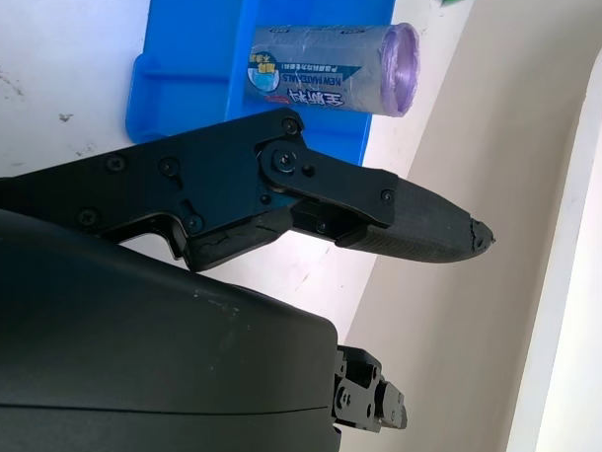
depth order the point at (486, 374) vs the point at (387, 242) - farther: point at (486, 374)
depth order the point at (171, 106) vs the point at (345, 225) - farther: point at (171, 106)
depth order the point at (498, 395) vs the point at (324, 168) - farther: point at (498, 395)
